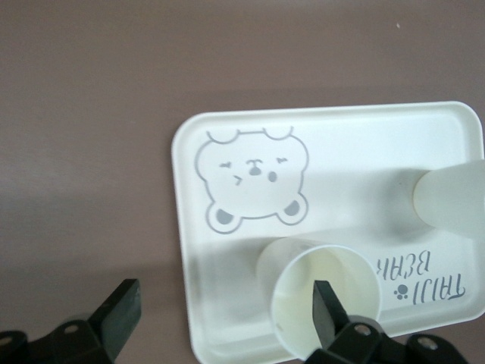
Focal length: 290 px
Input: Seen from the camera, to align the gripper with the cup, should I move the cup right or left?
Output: left
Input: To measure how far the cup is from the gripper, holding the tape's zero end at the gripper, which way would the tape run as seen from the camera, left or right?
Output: right
